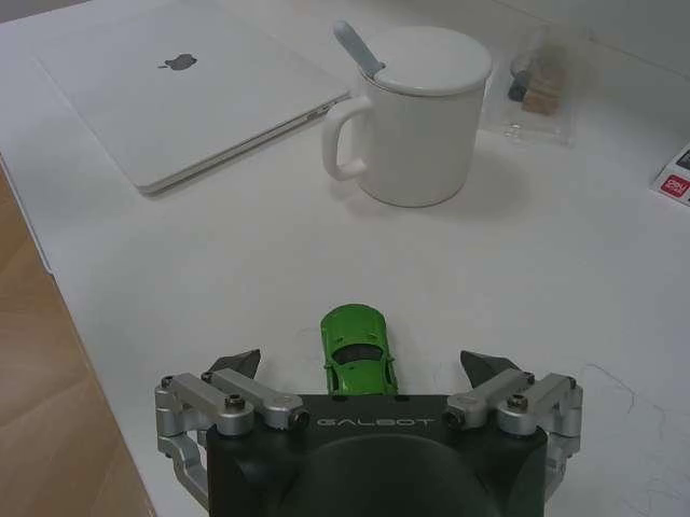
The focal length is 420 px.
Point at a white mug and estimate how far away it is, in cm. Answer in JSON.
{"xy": [412, 120], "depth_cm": 26.3}
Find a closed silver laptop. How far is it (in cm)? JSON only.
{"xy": [184, 87], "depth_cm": 40.6}
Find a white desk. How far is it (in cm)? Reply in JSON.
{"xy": [206, 270], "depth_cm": 28.6}
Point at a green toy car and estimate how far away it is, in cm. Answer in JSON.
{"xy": [358, 349], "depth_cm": 22.8}
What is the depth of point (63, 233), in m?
0.309
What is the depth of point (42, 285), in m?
1.225
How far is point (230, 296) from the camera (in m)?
0.273
